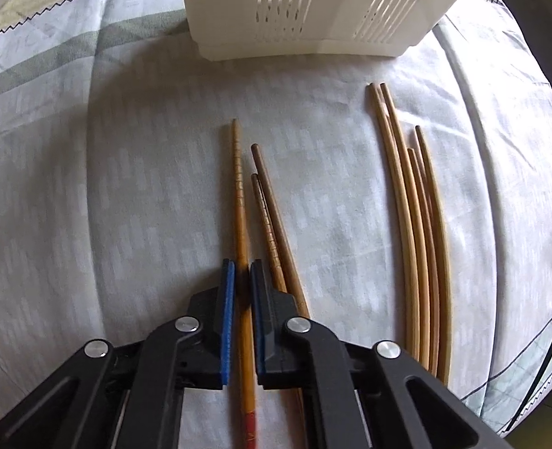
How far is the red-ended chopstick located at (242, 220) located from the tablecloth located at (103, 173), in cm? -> Somewhere around 7.4 centimeters.
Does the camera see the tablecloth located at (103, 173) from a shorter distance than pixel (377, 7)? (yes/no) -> no
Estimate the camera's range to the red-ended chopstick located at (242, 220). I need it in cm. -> I'd estimate 13.0 centimeters.
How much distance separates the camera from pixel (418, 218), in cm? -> Somewhere near 14.3 centimeters.
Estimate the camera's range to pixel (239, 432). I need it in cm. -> Maybe 12.5 centimeters.
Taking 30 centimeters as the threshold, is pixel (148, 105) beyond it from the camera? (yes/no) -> no
